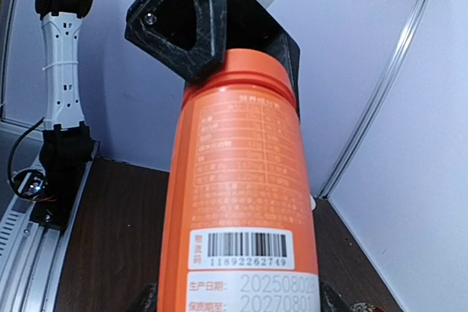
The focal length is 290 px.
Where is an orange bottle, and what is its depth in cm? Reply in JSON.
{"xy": [239, 281], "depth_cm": 6.4}
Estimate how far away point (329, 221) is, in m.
0.77
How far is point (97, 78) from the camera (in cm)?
60.8
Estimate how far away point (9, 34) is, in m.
0.49
